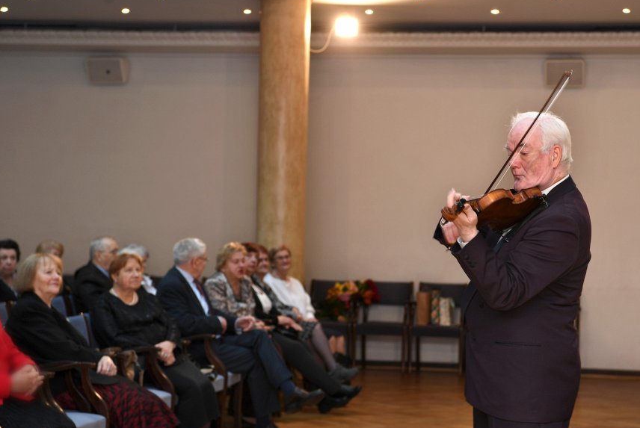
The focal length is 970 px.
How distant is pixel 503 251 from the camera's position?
2.78 meters

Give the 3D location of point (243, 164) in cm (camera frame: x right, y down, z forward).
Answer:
(-85, -54, 1074)

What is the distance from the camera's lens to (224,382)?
20.3 ft

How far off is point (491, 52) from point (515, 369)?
801 cm

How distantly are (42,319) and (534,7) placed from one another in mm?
6209

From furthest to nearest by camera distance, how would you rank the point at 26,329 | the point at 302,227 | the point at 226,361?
the point at 302,227 > the point at 226,361 > the point at 26,329

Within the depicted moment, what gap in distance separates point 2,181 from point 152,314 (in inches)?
237

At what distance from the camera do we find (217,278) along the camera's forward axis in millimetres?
6914

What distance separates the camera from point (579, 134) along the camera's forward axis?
1030cm

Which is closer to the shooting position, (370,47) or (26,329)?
(26,329)

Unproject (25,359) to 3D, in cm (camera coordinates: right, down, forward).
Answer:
(-130, 64, 431)

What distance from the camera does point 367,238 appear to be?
1064 cm

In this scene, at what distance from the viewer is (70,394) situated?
4.74 metres

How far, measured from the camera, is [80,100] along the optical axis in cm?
1096

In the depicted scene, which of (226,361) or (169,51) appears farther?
(169,51)

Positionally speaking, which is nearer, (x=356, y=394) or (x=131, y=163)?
(x=356, y=394)

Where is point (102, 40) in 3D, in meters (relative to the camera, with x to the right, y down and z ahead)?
(-2.35, -1.87, 10.56)

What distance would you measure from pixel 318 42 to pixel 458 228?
7.94 meters

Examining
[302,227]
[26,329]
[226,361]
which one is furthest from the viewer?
[302,227]

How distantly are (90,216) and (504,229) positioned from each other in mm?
8622

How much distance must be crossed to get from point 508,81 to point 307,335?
423 centimetres

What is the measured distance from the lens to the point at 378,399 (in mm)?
8196

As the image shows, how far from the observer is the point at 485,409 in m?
2.80
